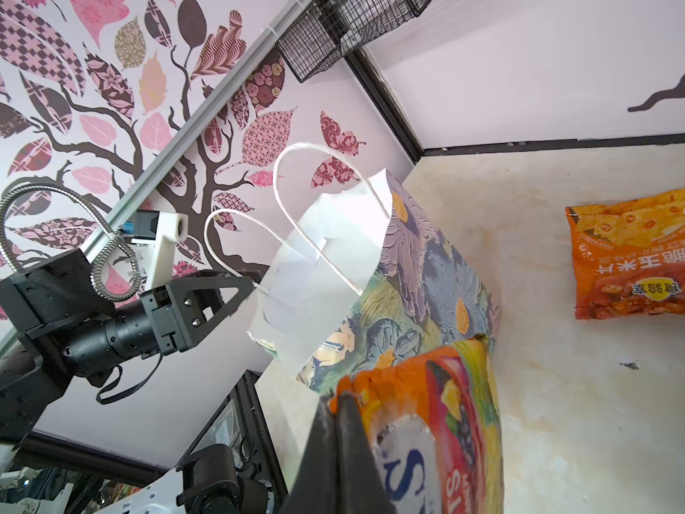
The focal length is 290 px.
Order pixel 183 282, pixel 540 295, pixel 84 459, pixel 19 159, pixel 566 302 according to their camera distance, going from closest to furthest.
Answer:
pixel 183 282 < pixel 566 302 < pixel 540 295 < pixel 19 159 < pixel 84 459

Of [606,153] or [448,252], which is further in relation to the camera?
[606,153]

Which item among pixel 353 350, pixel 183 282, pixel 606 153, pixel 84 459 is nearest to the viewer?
pixel 353 350

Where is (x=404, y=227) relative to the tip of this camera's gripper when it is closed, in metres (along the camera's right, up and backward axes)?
(0.055, 0.070, -0.146)

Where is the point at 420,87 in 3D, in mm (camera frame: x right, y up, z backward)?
(181, 372, -659)

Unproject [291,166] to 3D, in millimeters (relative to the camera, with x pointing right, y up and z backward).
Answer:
(-126, 208, -693)

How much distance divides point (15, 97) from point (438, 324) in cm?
72.2

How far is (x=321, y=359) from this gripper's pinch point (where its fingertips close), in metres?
0.111

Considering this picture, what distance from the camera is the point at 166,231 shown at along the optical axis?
0.304 meters

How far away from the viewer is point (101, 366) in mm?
305

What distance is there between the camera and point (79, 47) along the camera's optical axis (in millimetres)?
472

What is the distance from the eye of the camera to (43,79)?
1.514 feet

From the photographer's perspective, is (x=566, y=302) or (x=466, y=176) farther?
(x=466, y=176)

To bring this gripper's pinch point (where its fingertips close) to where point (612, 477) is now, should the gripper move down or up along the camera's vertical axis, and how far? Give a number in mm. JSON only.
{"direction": "down", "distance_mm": 136}

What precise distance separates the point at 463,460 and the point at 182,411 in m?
0.796

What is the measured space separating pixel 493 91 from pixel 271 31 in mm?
460

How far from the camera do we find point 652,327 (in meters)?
0.305

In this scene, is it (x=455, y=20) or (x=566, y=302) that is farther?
(x=455, y=20)

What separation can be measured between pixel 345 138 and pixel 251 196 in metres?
0.279

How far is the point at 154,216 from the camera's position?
30.5cm

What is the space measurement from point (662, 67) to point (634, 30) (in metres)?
0.060

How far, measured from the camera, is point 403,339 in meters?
0.231

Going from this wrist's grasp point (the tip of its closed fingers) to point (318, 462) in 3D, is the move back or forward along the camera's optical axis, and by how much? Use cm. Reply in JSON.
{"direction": "back", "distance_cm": 2.9}

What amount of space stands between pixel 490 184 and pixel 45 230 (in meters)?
0.837

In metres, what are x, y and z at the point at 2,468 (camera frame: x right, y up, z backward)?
(-0.326, -0.190, -0.277)

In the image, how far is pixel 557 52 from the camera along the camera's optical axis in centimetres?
43.4

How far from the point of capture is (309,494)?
6.0cm
